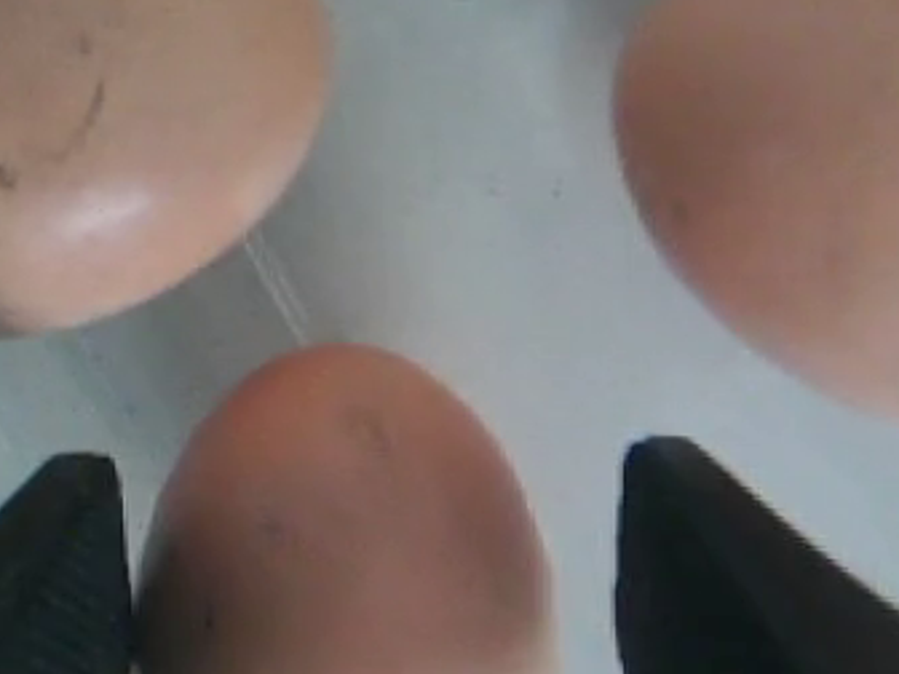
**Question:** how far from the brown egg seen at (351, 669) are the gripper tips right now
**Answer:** 1.3 centimeters

